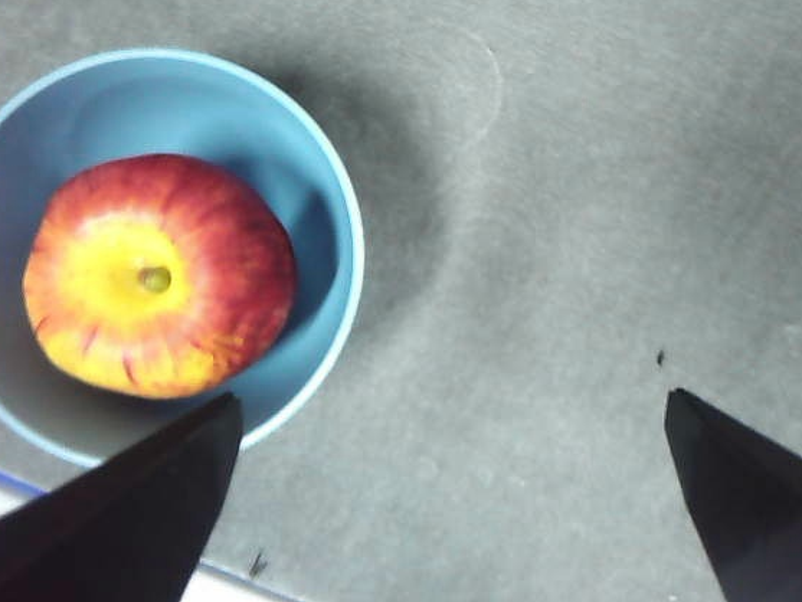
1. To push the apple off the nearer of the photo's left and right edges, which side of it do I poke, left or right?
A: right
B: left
A: right
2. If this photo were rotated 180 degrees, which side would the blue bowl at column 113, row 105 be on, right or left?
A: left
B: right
B: right
